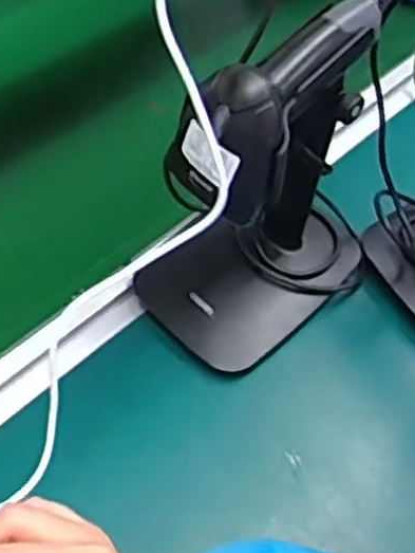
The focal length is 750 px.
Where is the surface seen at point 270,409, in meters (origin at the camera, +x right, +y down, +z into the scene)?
(0.045, 0.093, 0.548)

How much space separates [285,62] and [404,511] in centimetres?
30.7

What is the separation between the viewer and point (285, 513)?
1.680 ft

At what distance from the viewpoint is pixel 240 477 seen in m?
0.524

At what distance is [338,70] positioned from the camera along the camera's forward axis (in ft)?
1.449

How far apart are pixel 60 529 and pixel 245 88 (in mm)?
246

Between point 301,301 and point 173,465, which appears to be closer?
point 173,465

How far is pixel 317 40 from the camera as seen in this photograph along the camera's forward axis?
427 millimetres

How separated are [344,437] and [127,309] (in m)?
0.181

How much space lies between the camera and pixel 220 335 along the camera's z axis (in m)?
0.564

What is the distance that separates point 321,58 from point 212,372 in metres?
0.243

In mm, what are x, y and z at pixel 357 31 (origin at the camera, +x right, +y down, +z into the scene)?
(88, -143, 430)

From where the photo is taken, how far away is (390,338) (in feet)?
1.955

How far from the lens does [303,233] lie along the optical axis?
0.611 m

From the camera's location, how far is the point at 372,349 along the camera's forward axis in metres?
0.594

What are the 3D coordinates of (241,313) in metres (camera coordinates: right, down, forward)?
(0.025, 0.027, 0.572)

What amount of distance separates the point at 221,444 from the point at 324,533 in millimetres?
87

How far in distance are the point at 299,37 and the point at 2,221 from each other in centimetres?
33.3

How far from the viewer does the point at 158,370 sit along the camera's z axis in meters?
0.554
